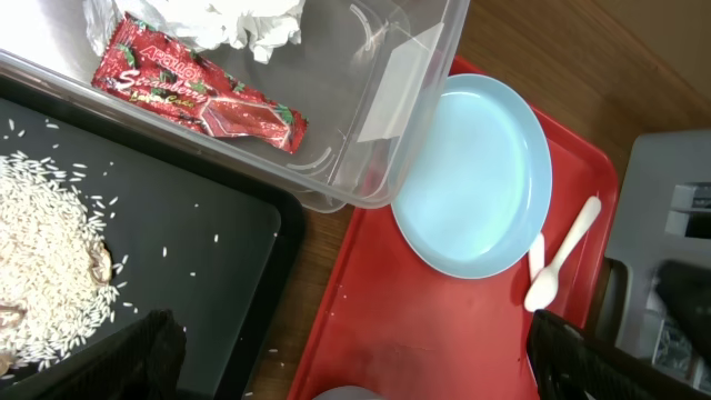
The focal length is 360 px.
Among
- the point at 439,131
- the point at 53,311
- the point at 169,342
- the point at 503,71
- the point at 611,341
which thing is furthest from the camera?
the point at 611,341

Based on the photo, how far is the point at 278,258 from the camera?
273mm

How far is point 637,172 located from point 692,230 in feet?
0.300

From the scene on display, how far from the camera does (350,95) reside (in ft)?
0.969

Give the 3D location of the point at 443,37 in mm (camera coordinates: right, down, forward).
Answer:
(54, -101, 220)

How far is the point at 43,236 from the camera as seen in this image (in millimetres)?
222

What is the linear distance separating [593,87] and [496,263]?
9.91 inches

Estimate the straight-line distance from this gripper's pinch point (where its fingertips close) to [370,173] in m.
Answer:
0.141

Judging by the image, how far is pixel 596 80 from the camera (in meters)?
0.418

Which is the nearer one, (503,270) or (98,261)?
(98,261)

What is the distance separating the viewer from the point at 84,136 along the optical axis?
9.04 inches

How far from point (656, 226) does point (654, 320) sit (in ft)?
0.333

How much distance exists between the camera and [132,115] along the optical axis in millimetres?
208

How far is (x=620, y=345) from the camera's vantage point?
38.4 centimetres

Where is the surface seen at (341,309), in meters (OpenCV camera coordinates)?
(-0.012, 0.089, 0.298)

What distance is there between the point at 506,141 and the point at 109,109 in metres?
0.331

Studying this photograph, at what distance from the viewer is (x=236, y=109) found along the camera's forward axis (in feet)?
0.824

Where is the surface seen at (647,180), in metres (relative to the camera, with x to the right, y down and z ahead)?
(0.340, -0.024, 0.417)

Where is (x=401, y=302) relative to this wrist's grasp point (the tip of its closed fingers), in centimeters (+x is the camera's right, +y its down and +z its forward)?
(4.1, 5.6, 22.4)

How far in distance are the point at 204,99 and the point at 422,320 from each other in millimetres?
256

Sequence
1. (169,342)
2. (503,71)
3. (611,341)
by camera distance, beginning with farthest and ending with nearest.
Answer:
(611,341) → (503,71) → (169,342)

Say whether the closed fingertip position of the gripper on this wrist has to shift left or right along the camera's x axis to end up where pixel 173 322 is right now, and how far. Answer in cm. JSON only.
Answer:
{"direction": "left", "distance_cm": 4.6}

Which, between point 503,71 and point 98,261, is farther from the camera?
point 503,71

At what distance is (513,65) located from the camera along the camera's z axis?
36.8 centimetres

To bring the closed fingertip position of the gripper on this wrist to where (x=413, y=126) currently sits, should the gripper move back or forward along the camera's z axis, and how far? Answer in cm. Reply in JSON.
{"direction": "forward", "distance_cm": 11.5}

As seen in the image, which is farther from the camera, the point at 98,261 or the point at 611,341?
the point at 611,341

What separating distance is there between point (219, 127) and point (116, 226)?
94 mm
